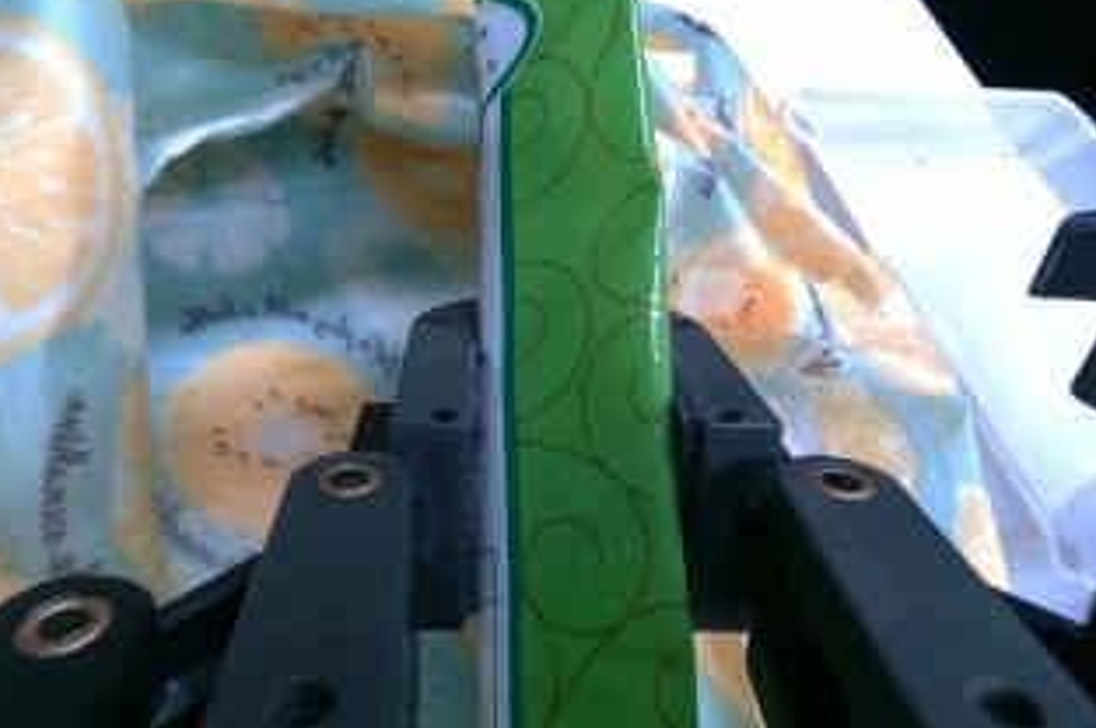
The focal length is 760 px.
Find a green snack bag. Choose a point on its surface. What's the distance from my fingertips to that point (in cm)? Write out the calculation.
Where the fingertips would meet: at (569, 381), depth ≈ 11.2 cm
Green snack bag: at (597, 673), depth ≈ 7.7 cm
Ahead = object depth - fingertip depth = 7.7 - 11.2 = -3.5 cm
Right of the fingertips ≈ 0.0 cm
Down from the fingertips ≈ 2.9 cm
Distance = √(ahead² + right² + down²) = √((-3.5)² + 0.0² + 2.9²) = 4.5 cm
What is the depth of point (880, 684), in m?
0.053
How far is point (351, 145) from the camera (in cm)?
17.2
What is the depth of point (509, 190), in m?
0.093
